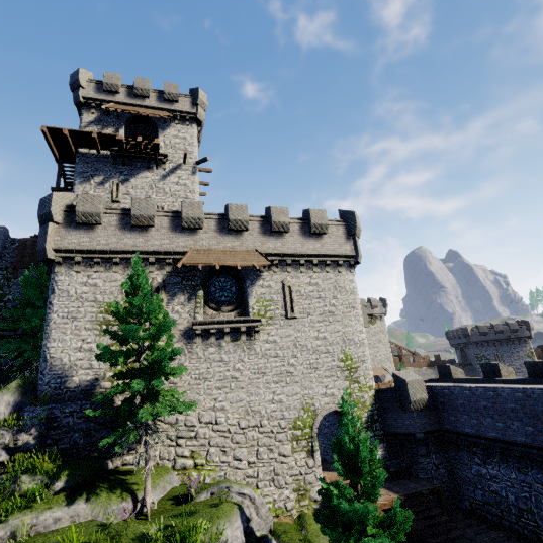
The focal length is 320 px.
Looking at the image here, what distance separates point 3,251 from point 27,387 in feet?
62.3

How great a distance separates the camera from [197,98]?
2995 centimetres

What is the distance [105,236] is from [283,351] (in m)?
12.9

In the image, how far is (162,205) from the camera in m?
26.5

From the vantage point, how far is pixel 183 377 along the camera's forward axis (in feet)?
60.3

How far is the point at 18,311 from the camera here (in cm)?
2245

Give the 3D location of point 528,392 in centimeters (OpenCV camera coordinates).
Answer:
(1230, 580, 1613)

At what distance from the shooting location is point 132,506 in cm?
1322

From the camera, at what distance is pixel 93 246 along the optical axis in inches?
729

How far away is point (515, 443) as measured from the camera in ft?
55.0

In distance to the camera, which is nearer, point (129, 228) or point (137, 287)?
point (137, 287)

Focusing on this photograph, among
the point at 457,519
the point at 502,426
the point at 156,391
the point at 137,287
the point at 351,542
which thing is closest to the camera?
the point at 351,542

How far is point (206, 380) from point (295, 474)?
7112 mm

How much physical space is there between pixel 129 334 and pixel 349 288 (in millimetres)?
15352

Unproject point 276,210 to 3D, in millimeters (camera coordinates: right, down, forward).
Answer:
(317, -4279, 22555)

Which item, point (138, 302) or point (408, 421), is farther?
point (408, 421)

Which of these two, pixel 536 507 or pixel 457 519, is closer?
pixel 536 507

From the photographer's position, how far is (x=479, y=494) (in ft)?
62.9

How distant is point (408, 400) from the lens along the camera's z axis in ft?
67.6

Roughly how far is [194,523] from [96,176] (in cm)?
2468

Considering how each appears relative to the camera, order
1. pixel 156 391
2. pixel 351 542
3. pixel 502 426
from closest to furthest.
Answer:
pixel 351 542 → pixel 156 391 → pixel 502 426

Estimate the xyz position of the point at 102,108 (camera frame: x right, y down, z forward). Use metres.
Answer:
(-14.32, -13.80, 26.52)

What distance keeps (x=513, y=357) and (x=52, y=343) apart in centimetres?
7129
